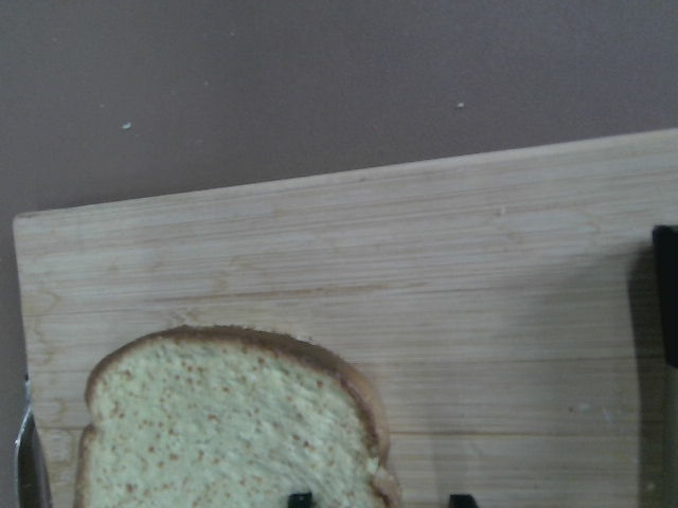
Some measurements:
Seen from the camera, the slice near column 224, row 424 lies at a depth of 159mm.
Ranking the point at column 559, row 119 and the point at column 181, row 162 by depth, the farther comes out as the point at column 181, row 162.
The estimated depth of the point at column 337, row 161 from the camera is 180mm.
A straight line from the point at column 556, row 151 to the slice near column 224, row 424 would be 135mm long.
